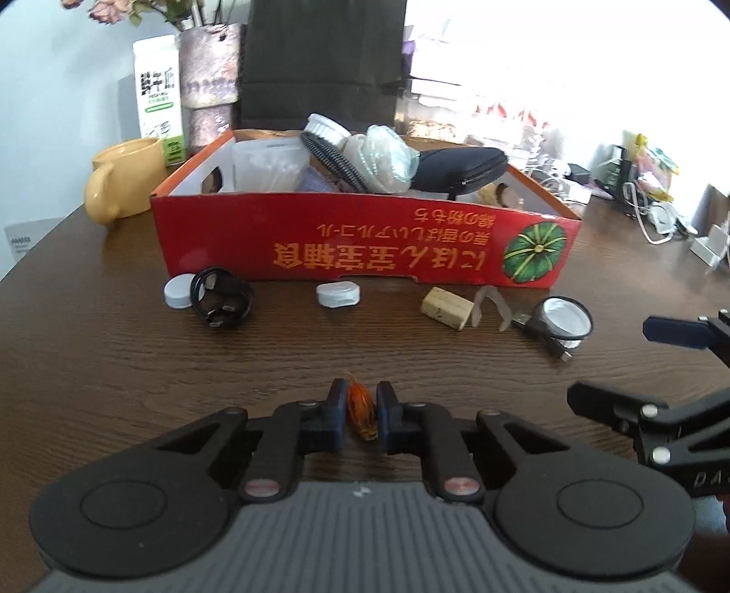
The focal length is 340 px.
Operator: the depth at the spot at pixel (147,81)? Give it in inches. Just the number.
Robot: 14.3
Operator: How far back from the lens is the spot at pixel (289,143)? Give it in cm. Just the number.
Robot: 26.1
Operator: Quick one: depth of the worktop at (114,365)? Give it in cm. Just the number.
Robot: 16.9
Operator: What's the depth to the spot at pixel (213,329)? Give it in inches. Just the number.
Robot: 8.0
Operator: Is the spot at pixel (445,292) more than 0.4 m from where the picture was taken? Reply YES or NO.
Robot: NO.
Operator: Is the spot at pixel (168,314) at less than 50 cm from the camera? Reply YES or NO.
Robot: YES.
